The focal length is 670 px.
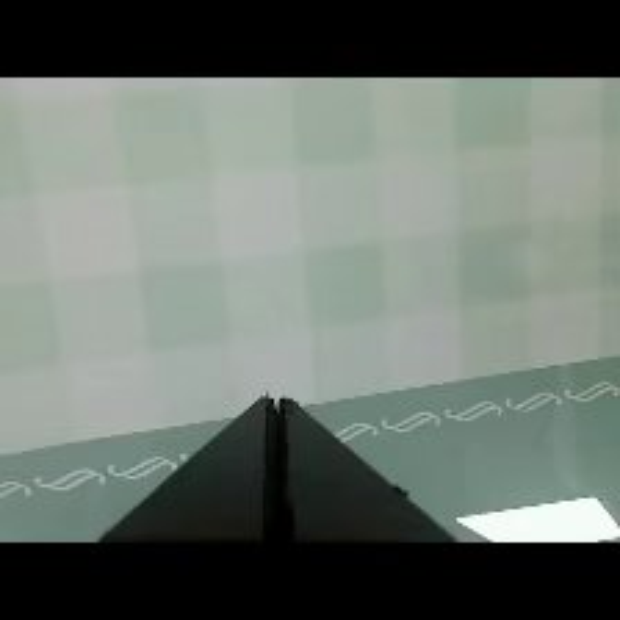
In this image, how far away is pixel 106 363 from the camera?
1.033 feet

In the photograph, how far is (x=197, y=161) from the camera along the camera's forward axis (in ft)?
1.000

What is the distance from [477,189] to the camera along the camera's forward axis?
33.2 cm

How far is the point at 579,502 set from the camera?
1.245 feet

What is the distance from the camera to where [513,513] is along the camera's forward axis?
0.373 meters

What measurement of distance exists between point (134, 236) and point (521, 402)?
0.221 meters

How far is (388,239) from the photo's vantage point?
32.8 cm

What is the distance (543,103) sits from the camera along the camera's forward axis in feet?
1.084

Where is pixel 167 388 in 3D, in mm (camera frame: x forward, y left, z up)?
(322, 59, -33)

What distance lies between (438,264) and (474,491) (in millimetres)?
129

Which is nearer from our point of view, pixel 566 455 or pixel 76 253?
pixel 76 253

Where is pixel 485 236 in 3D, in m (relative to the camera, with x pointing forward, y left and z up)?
(0.338, -0.100, 0.043)

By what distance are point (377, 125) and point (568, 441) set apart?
0.203 metres

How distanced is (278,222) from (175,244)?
0.049 m

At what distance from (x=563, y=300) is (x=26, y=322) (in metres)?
0.270

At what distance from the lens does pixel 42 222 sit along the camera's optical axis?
11.72 inches

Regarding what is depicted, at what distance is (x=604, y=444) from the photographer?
375 mm

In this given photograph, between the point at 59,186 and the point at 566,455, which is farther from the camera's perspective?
the point at 566,455

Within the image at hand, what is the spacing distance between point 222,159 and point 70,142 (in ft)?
0.221

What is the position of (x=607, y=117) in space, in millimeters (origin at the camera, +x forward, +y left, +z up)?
(338, -162, 103)
